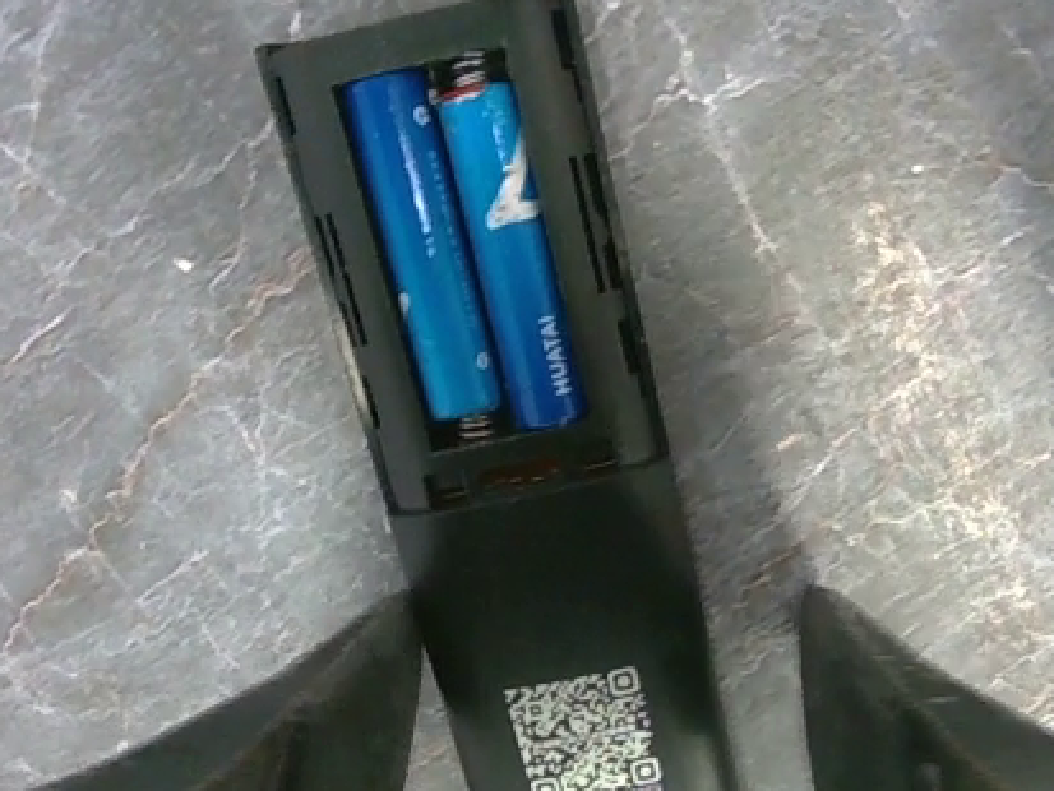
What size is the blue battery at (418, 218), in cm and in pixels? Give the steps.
Real size ≈ 4.5 cm
Edges: (379, 74), (478, 436)
Size in the image = √((478 - 379)² + (436 - 74)²) = 375 px
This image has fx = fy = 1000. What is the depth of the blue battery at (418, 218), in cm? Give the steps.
Distance = focal length × real size / size in the image = 1000 × 4.5 / 375 = 12.0 cm
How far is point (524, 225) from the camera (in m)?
0.12
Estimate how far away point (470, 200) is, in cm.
12.3
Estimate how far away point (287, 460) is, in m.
0.14
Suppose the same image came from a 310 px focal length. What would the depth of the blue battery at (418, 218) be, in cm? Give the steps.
Distance = focal length × real size / size in the image = 310 × 4.5 / 375 = 3.7 cm
